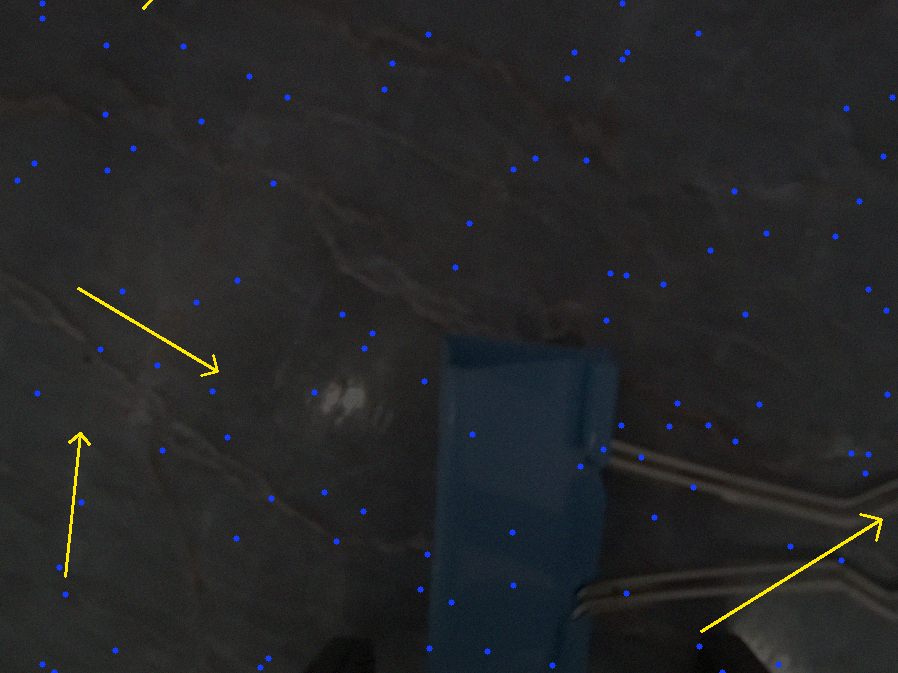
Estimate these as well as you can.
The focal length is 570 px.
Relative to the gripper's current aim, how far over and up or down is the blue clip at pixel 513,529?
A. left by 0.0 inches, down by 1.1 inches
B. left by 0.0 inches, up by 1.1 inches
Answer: B
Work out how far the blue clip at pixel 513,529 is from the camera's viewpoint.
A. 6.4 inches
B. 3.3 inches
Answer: B
